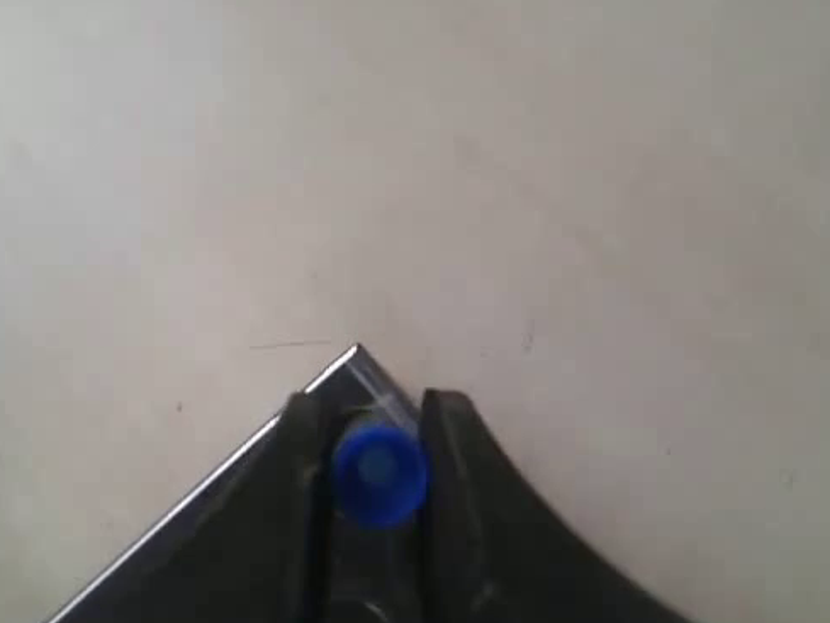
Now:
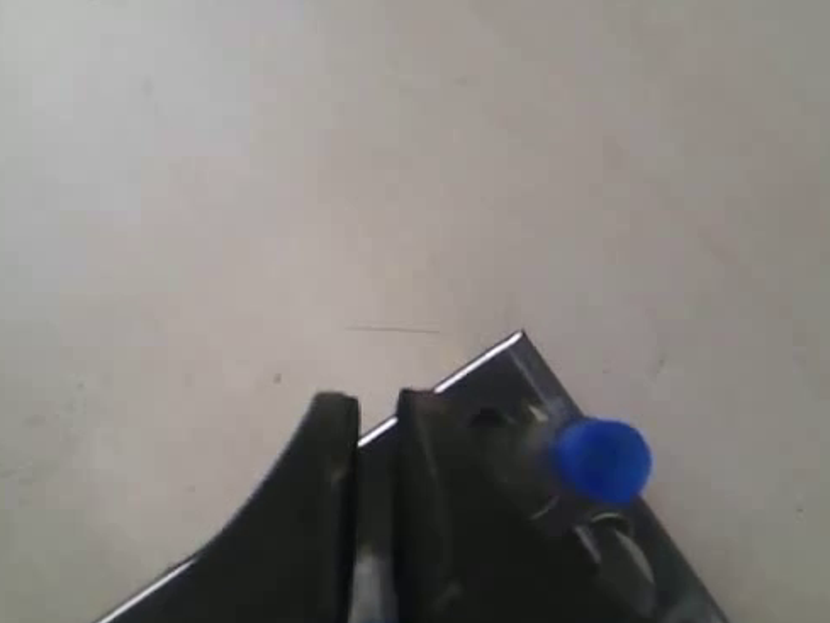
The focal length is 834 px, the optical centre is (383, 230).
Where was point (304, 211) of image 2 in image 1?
[185, 246]
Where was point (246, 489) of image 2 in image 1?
[162, 516]
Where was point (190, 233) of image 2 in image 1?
[79, 282]
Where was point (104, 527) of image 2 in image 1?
[30, 572]
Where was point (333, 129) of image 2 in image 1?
[204, 165]
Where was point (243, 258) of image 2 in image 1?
[132, 299]
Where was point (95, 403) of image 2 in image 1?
[7, 457]
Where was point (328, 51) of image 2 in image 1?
[190, 91]
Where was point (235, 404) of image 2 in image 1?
[141, 438]
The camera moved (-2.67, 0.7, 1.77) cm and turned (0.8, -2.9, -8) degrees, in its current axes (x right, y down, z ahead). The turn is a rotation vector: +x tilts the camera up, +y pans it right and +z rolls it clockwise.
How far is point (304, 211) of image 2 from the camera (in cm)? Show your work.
Match in image 1: (185, 246)
Lens distortion: small
Corrected for the turn = (185, 246) rotated by (-0.8, 2.9, 8) degrees = (228, 233)
Shift in x = 228 - 304 = -76 px
Pixels from centre = 228 - 383 = -155 px
Depth = (focal length * move right - pixels from centre * move ahead) / shift = (834 * (-2.67) - (-155) * 1.77) / (-76) = (-2226.78 - (-274.35)) / (-76) = -1952.43 / (-76) = 25.7 cm
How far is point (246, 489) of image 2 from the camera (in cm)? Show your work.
Match in image 1: (162, 516)
Lens distortion: small
Corrected for the turn = (162, 516) rotated by (-0.8, 2.9, 8) degrees = (168, 495)
Shift in x = 168 - 246 = -78 px
Pixels from centre = 168 - 383 = -215 px
Depth = (focal length * move right - pixels from centre * move ahead) / shift = (834 * (-2.67) - (-215) * 1.77) / (-78) = (-2226.78 - (-380.55)) / (-78) = -1846.23 / (-78) = 23.7 cm
